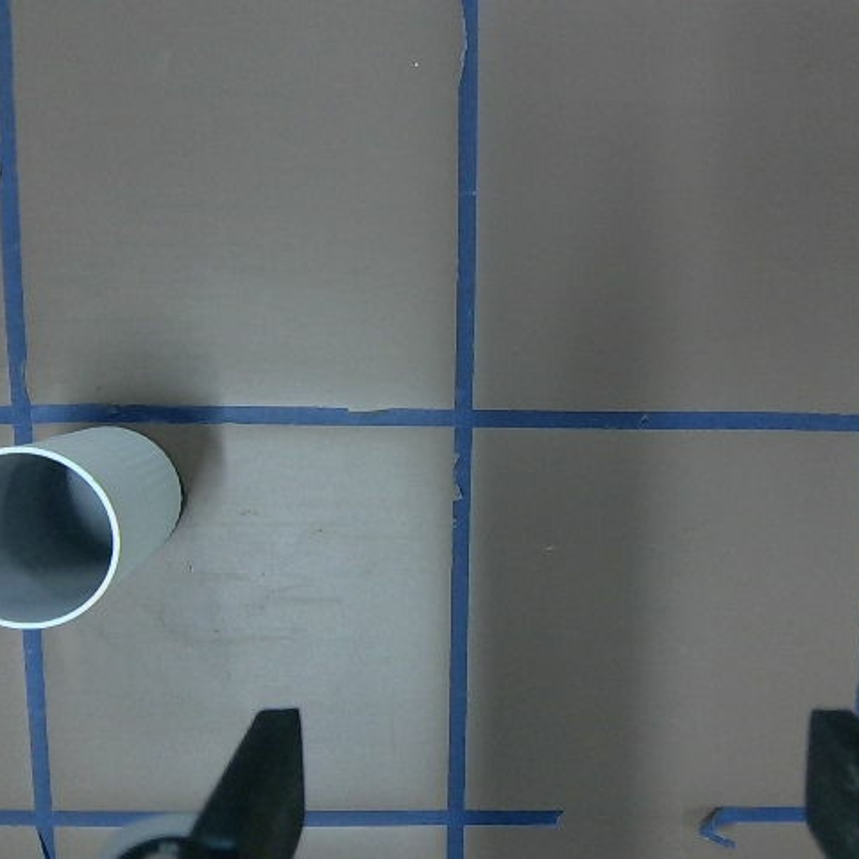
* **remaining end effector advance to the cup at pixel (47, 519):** 0.290 metres
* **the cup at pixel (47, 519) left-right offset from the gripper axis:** left 0.250 metres
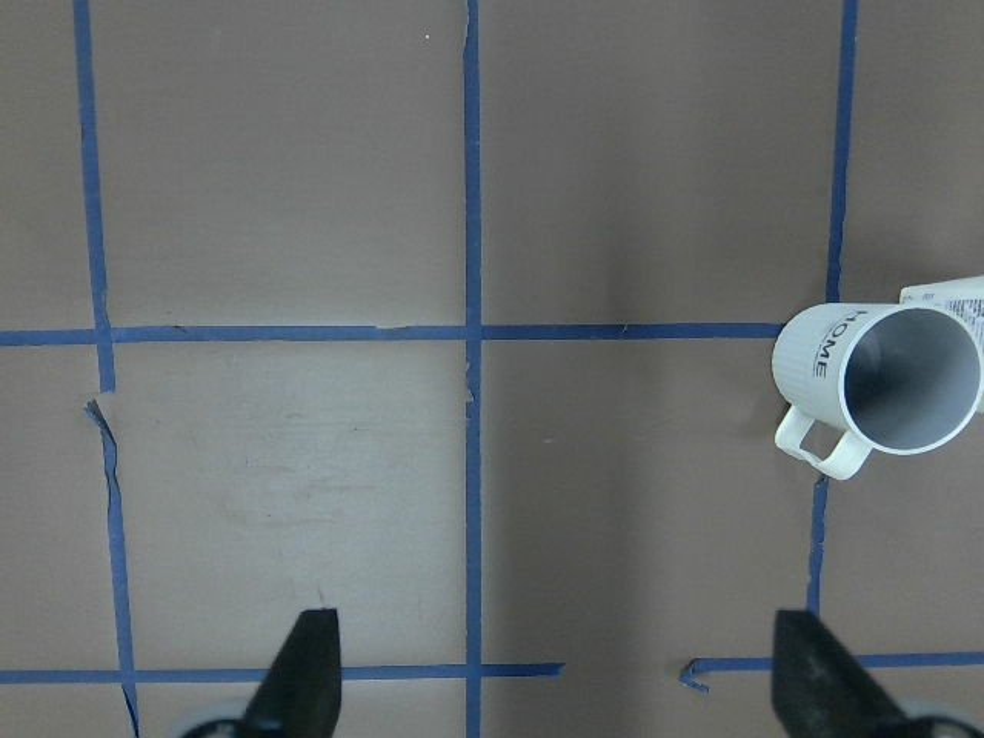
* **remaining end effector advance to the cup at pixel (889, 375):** 0.303 metres
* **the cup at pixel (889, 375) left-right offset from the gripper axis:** right 0.242 metres
